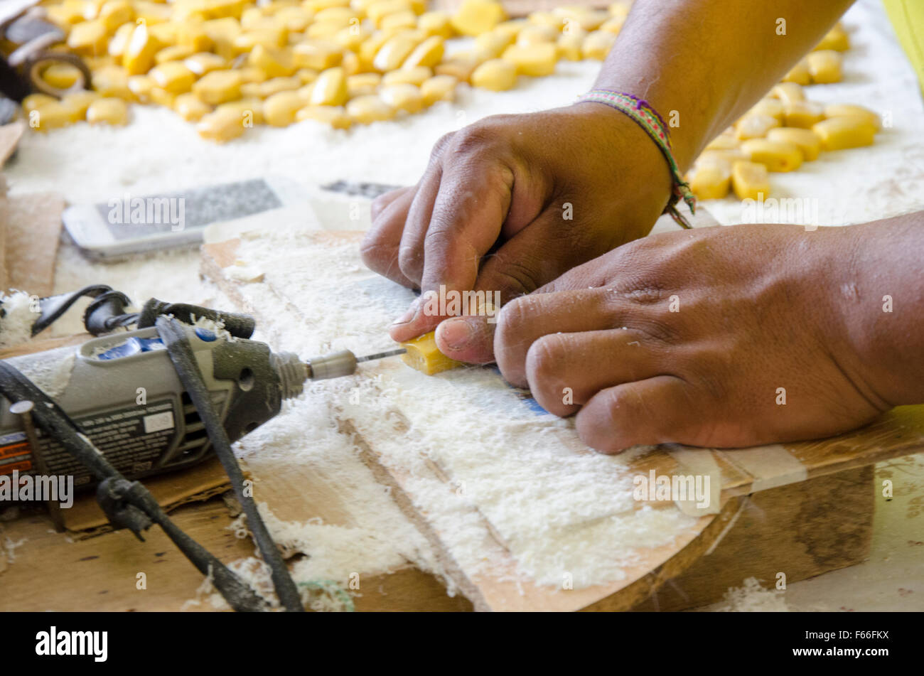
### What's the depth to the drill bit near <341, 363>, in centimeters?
49.8 centimeters

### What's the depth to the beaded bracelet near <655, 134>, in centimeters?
58.9 centimeters

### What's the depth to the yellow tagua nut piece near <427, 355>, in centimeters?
52.1 centimeters

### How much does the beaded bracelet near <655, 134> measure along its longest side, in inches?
2.7 inches

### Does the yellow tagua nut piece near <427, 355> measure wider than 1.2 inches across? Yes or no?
no

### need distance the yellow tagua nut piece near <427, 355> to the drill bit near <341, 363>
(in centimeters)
3.9 centimeters

